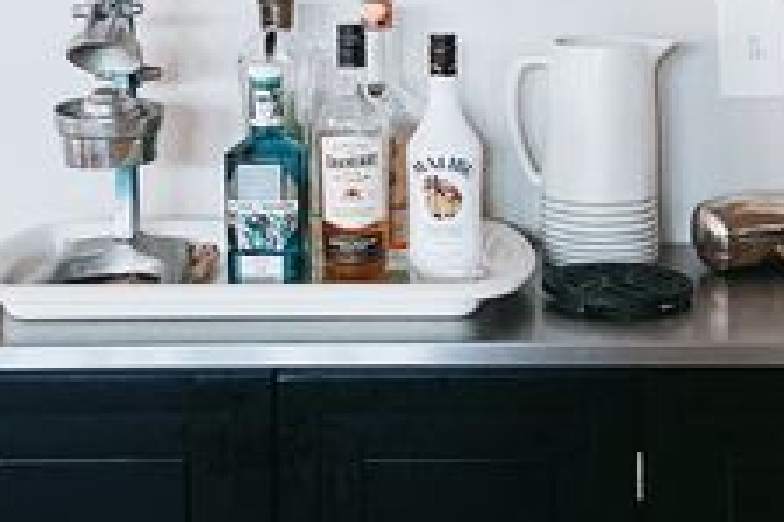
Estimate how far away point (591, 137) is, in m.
2.408
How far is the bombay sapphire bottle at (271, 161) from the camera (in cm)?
226.8
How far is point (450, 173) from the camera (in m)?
2.277
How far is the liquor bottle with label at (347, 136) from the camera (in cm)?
232.2
